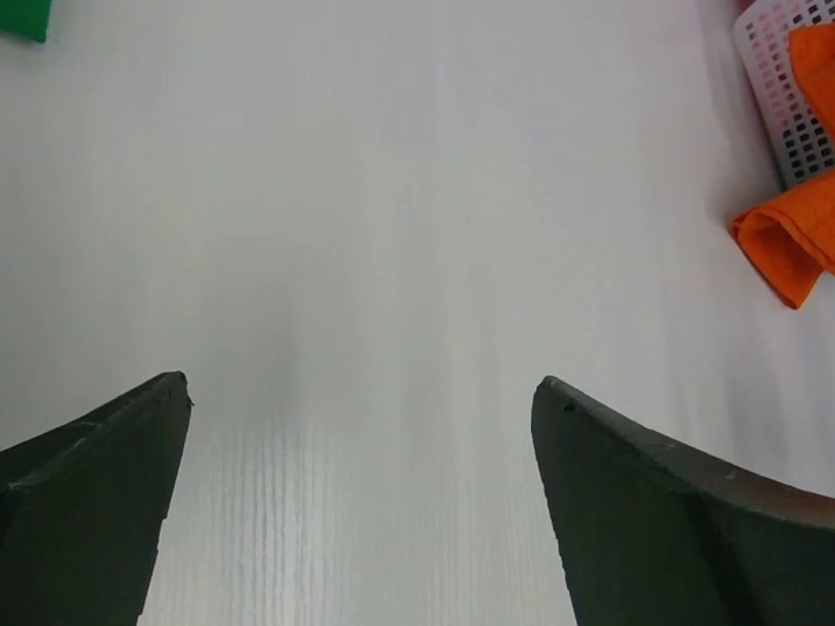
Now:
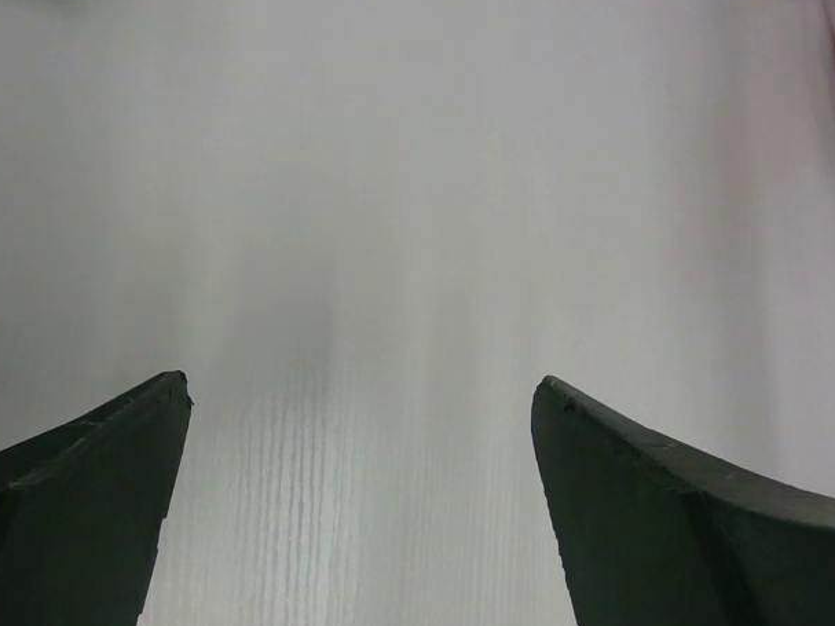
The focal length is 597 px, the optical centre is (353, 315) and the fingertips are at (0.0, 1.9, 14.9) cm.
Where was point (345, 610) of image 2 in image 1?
[313, 618]
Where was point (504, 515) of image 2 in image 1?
[465, 522]
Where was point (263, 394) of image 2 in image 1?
[223, 416]
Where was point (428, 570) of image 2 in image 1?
[392, 577]
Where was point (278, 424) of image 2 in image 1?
[239, 444]
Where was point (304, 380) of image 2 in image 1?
[263, 400]
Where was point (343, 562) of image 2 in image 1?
[308, 571]
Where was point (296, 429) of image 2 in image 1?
[256, 448]
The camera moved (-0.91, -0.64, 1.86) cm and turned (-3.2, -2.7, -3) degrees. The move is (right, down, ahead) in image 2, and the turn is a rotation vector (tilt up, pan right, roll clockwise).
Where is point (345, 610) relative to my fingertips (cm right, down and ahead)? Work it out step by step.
Same point in image 1: (313, 618)
Lens distortion: small
Corrected for the turn = (313, 618) rotated by (3.2, 2.7, 3) degrees = (327, 575)
Parallax in y = 575 - 610 = -35 px
Pixels from centre = 575 - 315 = 260 px
Depth = (focal length · move down - pixels from centre · move ahead) / parallax = (597 · (-0.64) - 260 · 1.86) / (-35) = (-382.08 - 483.6) / (-35) = -865.68 / (-35) = 24.7 cm
Right of the camera = (x - centre x) · depth / focal length = (345 - 353) · 24.7 / 597 = -0.3 cm
Down from the camera = (y - centre y) · depth / focal length = (610 - 315) · 24.7 / 597 = 12.2 cm
Offset = (right, down, depth) - fingertips = (-0.3, 12.2, 24.7) - (0.0, 1.9, 14.9) = (-0.3, 10.3, 9.8) cm
Would the fingertips close on that exact spot? no
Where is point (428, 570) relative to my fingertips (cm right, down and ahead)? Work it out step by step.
Same point in image 1: (392, 577)
Lens distortion: small
Corrected for the turn = (392, 577) rotated by (3.2, 2.7, 3) degrees = (406, 541)
Parallax in y = 541 - 570 = -29 px
Pixels from centre = 541 - 315 = 226 px
Depth = (focal length · move down - pixels from centre · move ahead) / parallax = (597 · (-0.64) - 226 · 1.86) / (-29) = (-382.08 - 420.36) / (-29) = -802.44 / (-29) = 27.7 cm
Right of the camera = (x - centre x) · depth / focal length = (428 - 353) · 27.7 / 597 = 3.5 cm
Down from the camera = (y - centre y) · depth / focal length = (570 - 315) · 27.7 / 597 = 11.8 cm
Offset = (right, down, depth) - fingertips = (3.5, 11.8, 27.7) - (0.0, 1.9, 14.9) = (3.5, 9.9, 12.8) cm
Would the fingertips close on that exact spot? no
